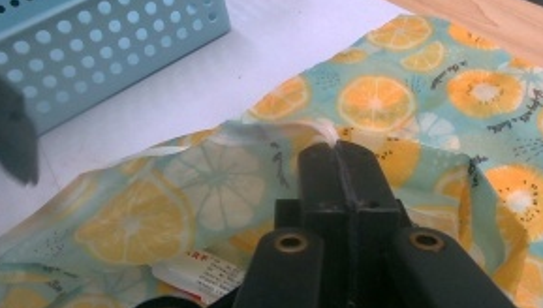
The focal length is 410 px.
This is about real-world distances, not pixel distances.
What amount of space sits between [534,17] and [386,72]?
0.157 m

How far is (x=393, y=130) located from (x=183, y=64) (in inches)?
7.38

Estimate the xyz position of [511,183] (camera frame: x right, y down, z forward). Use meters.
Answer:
(0.133, 0.016, 0.217)

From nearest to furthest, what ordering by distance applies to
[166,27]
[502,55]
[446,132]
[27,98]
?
[446,132] → [502,55] → [27,98] → [166,27]

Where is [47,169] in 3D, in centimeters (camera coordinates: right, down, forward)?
(-15.9, 1.1, 30.1)

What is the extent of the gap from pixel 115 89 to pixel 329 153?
0.263 m

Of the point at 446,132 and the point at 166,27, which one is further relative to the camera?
the point at 166,27

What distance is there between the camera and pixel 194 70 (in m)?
0.341

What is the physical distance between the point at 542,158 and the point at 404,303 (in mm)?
202

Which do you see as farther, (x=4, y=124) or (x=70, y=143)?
(x=70, y=143)

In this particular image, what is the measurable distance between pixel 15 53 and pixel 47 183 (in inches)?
3.49

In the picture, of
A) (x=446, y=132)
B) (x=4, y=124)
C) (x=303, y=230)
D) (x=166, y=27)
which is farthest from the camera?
(x=166, y=27)

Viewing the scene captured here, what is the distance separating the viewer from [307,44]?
1.099 ft

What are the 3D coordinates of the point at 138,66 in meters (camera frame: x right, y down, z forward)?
(-0.106, -0.070, 0.333)

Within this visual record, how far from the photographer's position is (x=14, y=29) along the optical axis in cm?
26.6

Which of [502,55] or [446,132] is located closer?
[446,132]

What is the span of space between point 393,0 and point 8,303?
376 mm

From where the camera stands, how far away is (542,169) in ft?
0.704

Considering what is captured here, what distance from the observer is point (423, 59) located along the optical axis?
0.935 feet

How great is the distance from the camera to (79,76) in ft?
1.017

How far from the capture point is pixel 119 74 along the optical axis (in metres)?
0.327

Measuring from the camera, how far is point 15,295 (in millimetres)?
229

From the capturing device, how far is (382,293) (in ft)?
0.258
